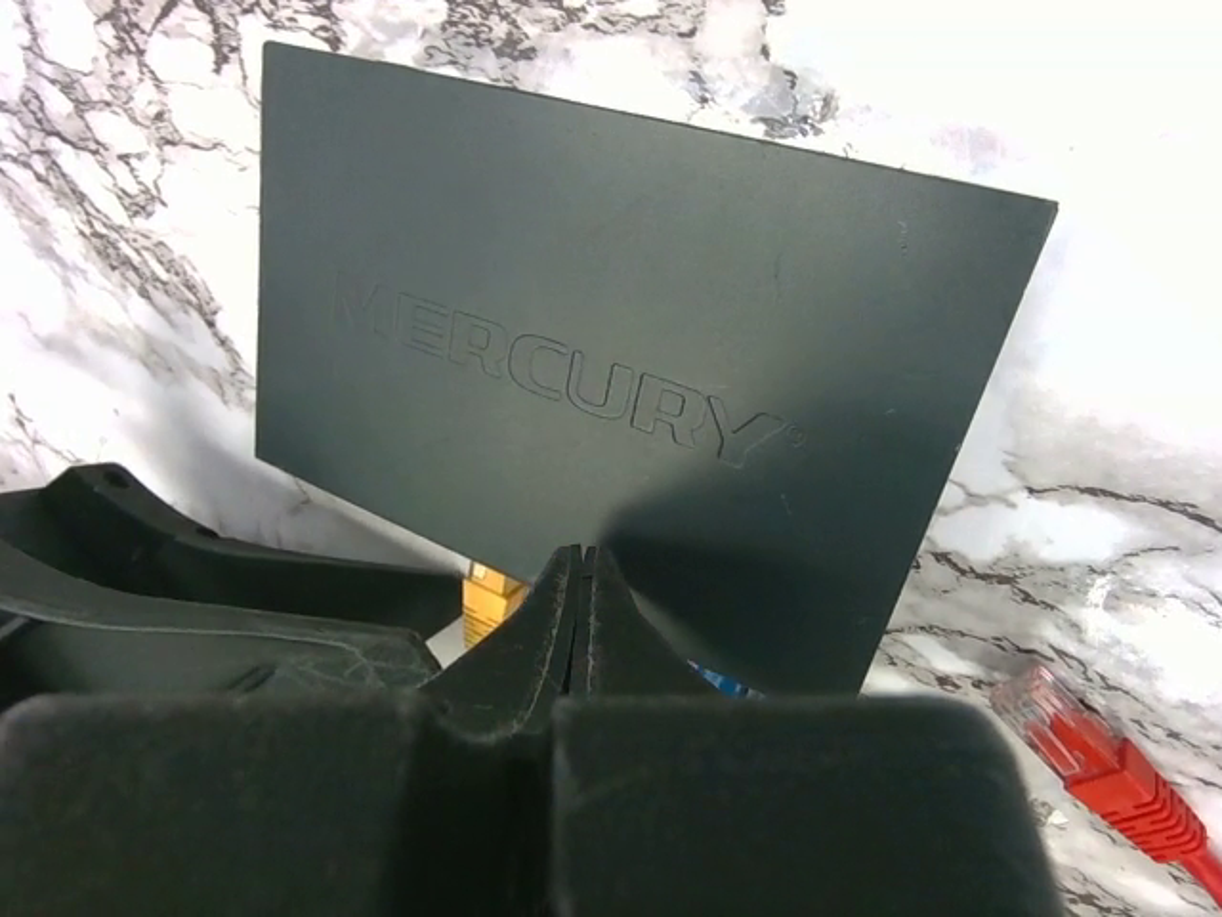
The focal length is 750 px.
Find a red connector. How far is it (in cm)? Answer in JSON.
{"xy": [1079, 744], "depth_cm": 13.9}
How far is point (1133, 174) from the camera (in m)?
0.120
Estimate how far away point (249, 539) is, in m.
0.248
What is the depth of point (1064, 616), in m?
0.144
